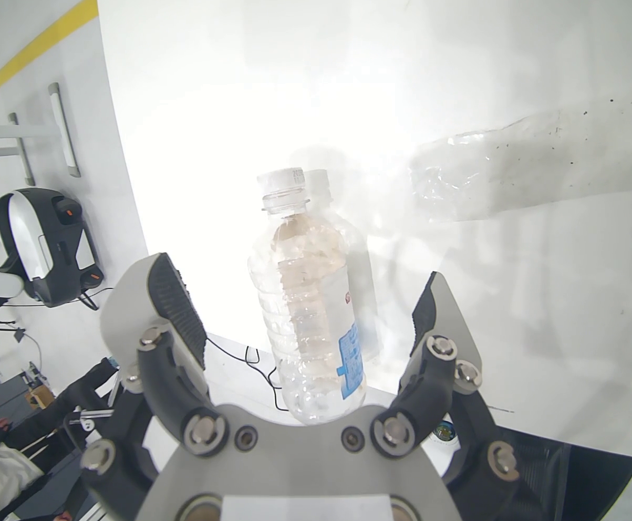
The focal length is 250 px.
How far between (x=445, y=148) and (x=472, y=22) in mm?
114

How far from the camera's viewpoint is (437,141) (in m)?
0.26

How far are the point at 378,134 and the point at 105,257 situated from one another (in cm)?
178.0

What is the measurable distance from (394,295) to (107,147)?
57.72 inches

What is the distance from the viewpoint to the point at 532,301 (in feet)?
0.93

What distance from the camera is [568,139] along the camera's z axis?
0.22m

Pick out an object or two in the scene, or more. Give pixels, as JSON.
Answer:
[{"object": "white cap", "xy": [281, 181]}]

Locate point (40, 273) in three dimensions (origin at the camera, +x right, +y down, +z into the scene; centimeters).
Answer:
(-149.5, 7.2, 119.7)

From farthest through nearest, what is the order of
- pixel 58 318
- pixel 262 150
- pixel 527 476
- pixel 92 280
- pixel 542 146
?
pixel 58 318
pixel 92 280
pixel 527 476
pixel 262 150
pixel 542 146

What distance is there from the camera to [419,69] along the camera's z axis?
24.9 cm

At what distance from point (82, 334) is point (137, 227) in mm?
1434

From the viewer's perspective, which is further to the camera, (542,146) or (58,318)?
(58,318)

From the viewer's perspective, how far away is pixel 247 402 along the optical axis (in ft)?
4.38

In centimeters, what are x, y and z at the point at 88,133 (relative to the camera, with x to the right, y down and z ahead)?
(-112.5, -63.0, 111.9)

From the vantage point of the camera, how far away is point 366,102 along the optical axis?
27.5cm

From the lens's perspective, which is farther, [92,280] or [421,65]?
[92,280]

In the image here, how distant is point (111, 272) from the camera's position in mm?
1461

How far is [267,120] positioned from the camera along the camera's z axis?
0.32 metres
